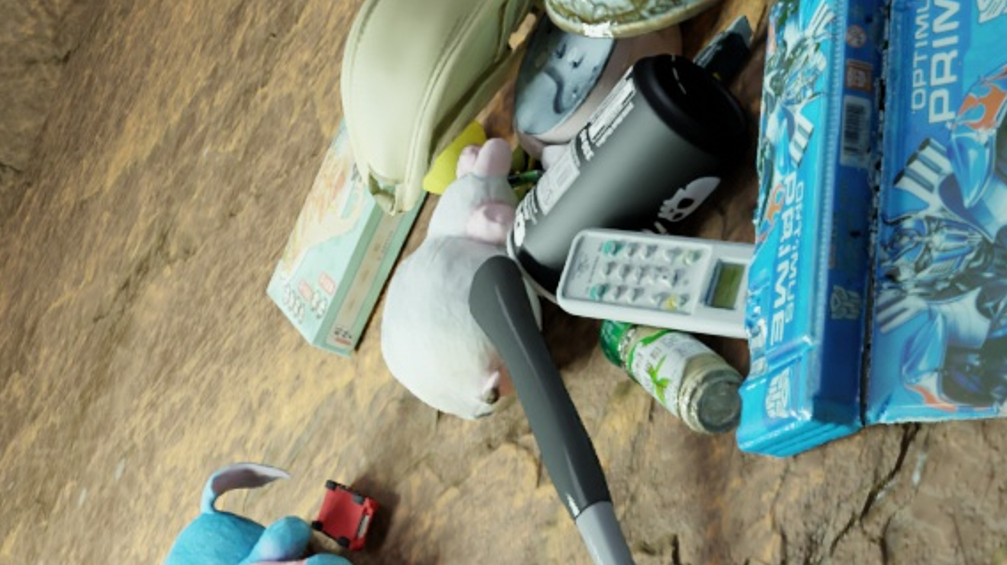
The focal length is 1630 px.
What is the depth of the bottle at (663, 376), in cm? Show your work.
Edges: (606, 321), (738, 424)
Real span across the line of sight: about 8.9 cm
Span in pixels = sqrt((738 - 606)^2 + (424 - 321)^2) = 167 px
Depth = focal length * real span / span in pixels = 1630 * 8.9 / 167 = 86.9 cm
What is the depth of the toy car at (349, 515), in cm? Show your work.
Edges: (358, 492), (338, 546)
Real span across the line of sight: about 4.2 cm
Span in pixels = sqrt((358 - 338)^2 + (546 - 492)^2) = 58 px
Depth = focal length * real span / span in pixels = 1630 * 4.2 / 58 = 118.0 cm
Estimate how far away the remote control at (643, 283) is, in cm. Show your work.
Edges: (562, 272), (745, 291)
Real span across the line of sight: about 9.9 cm
Span in pixels = sqrt((745 - 562)^2 + (291 - 272)^2) = 184 px
Depth = focal length * real span / span in pixels = 1630 * 9.9 / 184 = 87.7 cm
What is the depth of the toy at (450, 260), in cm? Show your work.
Edges: (487, 139), (468, 419)
Real span across the line of sight: about 17.9 cm
Span in pixels = sqrt((487 - 468)^2 + (419 - 139)^2) = 281 px
Depth = focal length * real span / span in pixels = 1630 * 17.9 / 281 = 103.8 cm
